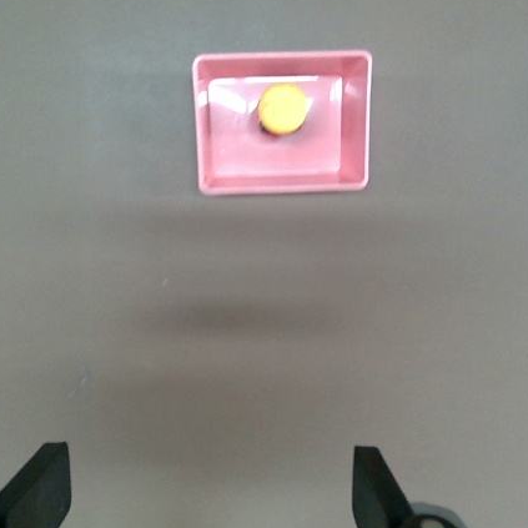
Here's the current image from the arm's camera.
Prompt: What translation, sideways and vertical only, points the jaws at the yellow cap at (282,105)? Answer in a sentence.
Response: I'd say 4.2 cm to the right and 17.8 cm up.

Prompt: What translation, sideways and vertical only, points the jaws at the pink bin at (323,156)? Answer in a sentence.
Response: I'd say 8.8 cm to the right and 14.6 cm up.

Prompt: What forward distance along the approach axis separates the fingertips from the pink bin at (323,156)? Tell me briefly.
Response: Roughly 32.4 cm ahead of the tips.

